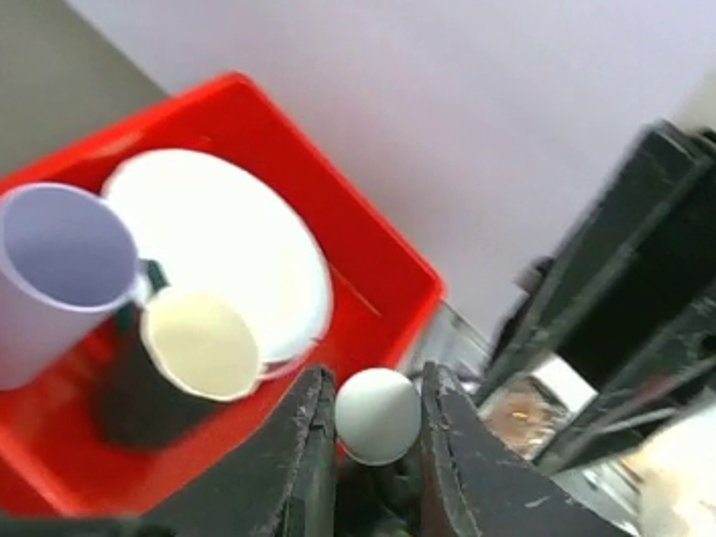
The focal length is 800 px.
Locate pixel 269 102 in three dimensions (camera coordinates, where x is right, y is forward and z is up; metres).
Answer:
(-0.083, 0.752, 0.156)

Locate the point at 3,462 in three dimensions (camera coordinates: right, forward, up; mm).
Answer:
(-191, 426, -104)

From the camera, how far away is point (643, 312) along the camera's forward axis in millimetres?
274

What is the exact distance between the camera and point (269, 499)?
8.5cm

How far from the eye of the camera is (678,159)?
0.243m

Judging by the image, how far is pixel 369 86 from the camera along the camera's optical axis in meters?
0.765

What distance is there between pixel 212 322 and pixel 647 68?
1.411 feet

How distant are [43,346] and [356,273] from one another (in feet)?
1.233

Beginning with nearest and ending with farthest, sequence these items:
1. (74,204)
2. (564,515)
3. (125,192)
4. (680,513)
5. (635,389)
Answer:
(564,515) → (635,389) → (74,204) → (125,192) → (680,513)

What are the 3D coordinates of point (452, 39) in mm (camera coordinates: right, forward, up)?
(85, 717, 206)

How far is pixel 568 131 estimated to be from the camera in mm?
726

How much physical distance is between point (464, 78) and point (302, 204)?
0.197 meters

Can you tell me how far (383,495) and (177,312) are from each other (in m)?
0.198

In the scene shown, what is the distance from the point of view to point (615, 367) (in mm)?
289

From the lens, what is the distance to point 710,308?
0.238 m

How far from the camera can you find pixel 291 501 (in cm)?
8.8

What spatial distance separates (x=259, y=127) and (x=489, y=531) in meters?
0.716

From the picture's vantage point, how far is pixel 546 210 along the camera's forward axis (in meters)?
0.774

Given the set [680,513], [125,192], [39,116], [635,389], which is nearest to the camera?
[635,389]

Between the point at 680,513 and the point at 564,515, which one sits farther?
the point at 680,513

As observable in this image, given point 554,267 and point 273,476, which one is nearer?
point 273,476

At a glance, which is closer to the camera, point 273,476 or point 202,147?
point 273,476

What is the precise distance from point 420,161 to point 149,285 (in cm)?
34.8
